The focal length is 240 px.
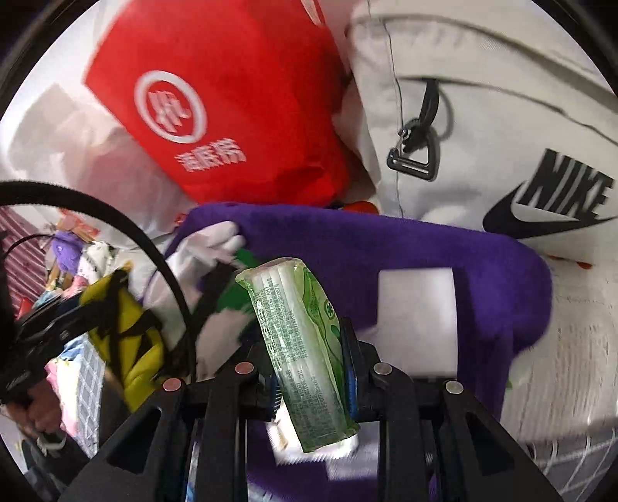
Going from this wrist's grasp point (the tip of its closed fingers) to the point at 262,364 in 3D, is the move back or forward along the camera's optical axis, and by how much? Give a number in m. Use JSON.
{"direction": "back", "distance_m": 0.047}

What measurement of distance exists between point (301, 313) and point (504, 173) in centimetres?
13.8

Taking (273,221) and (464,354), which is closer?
(464,354)

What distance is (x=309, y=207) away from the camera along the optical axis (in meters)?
0.194

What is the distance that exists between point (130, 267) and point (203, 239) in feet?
0.801

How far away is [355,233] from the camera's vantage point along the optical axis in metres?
0.177

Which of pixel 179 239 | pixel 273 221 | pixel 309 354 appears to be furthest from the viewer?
pixel 179 239

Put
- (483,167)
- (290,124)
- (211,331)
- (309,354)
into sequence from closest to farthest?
(309,354), (483,167), (290,124), (211,331)

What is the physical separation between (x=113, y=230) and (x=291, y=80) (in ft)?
1.079

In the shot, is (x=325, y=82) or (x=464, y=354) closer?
(x=464, y=354)

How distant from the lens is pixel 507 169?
0.318 ft

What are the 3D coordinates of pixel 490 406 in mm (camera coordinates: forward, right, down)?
(88, 100, 81)

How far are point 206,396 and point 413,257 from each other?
0.148m

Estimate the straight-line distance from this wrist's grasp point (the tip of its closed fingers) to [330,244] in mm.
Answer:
83

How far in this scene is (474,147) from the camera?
0.103 metres

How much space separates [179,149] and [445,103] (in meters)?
0.236

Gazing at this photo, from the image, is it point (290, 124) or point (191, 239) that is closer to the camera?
point (290, 124)

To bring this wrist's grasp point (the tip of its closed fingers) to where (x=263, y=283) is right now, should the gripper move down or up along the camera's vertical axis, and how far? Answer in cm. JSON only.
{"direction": "up", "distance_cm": 2.8}

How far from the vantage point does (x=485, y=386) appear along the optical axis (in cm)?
9.7

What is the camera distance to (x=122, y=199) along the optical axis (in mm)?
242

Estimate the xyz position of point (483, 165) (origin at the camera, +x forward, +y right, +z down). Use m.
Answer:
(0.105, 0.100, -0.057)

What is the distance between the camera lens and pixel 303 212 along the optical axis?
0.194 m

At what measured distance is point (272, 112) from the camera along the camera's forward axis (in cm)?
13.9

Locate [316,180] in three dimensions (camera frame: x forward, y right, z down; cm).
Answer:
(19.5, 0.2, -7.0)

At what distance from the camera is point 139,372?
0.092 m

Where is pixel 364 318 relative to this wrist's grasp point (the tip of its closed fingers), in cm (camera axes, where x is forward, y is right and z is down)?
(3.6, 3.5, 0.4)

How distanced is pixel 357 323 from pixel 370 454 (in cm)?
9.5
